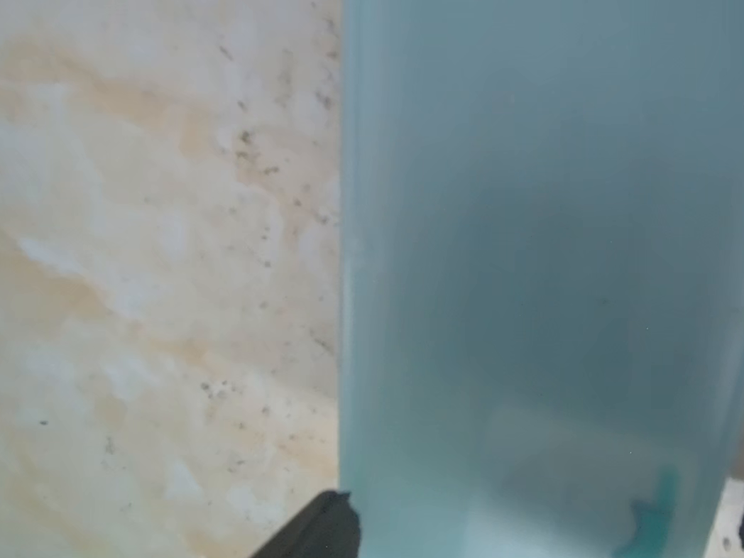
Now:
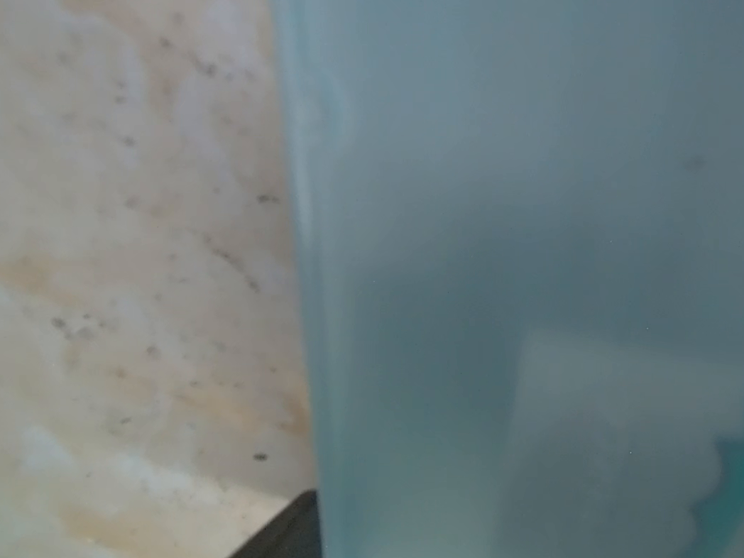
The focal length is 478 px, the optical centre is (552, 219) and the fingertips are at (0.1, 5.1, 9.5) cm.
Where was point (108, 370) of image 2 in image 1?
[234, 423]
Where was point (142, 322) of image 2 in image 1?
[261, 389]
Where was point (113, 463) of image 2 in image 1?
[228, 495]
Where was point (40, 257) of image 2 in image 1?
[200, 340]
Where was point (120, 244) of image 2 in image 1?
[253, 333]
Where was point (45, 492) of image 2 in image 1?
[178, 514]
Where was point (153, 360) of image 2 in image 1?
[266, 417]
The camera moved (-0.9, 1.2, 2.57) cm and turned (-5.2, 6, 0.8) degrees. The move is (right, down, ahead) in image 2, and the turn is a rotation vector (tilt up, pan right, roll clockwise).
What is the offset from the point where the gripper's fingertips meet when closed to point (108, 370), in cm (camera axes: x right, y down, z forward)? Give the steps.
Match in image 1: (234, 423)
Lens distortion: small
Corrected for the turn = (234, 423) rotated by (5.2, -6, -0.8) degrees = (172, 392)
Shift in x = 172 - 108 = 64 px
Pixels from centre = 172 - 552 = -380 px
Depth = (focal length * move right - pixels from centre * move ahead) / shift = (478 * (-0.9) - (-380) * 2.57) / 64 = (-430.2 - (-976.6)) / 64 = 546.4 / 64 = 8.5 cm
Right of the camera: about -8.0 cm
Down from the camera: about 2.5 cm
Offset = (right, down, depth) - fingertips = (-8.0, 2.5, 8.5) - (0.1, 5.1, 9.5) = (-8.1, -2.6, -1.0) cm
Would the fingertips close on that exact spot? no
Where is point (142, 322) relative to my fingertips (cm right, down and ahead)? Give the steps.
Match in image 1: (261, 389)
Lens distortion: small
Corrected for the turn = (261, 389) rotated by (5.2, -6, -0.8) degrees = (200, 356)
Shift in x = 200 - 142 = 58 px
Pixels from centre = 200 - 552 = -352 px
Depth = (focal length * move right - pixels from centre * move ahead) / shift = (478 * (-0.9) - (-352) * 2.57) / 58 = (-430.2 - (-904.64)) / 58 = 474.44 / 58 = 8.2 cm
Right of the camera: about -7.0 cm
Down from the camera: about 1.6 cm
Offset = (right, down, depth) - fingertips = (-7.0, 1.6, 8.2) - (0.1, 5.1, 9.5) = (-7.1, -3.5, -1.3) cm
Would the fingertips close on that exact spot? no
